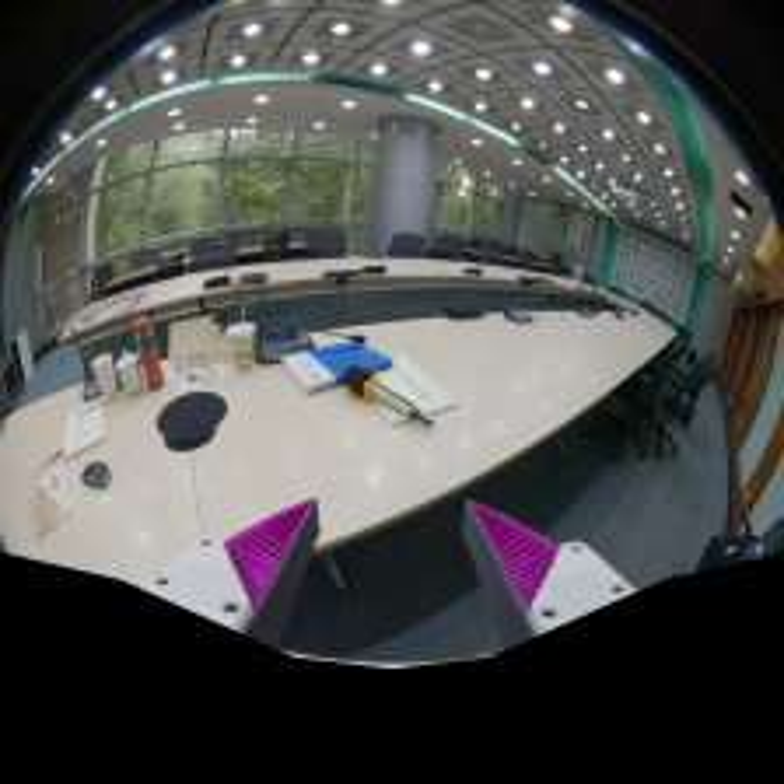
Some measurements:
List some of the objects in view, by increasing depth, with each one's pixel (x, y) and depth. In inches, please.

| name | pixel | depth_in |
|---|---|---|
| red bottle | [145, 327] | 25.0 |
| black round mat | [190, 421] | 25.2 |
| black microphone | [358, 379] | 31.1 |
| green white cup | [243, 337] | 31.8 |
| blue book | [323, 369] | 34.7 |
| white notebook | [404, 376] | 36.6 |
| black conference phone | [274, 344] | 37.8 |
| black office chair | [645, 393] | 60.0 |
| black office chair | [327, 243] | 130.9 |
| black office chair | [404, 246] | 148.3 |
| black office chair | [491, 257] | 158.4 |
| black office chair | [446, 246] | 178.4 |

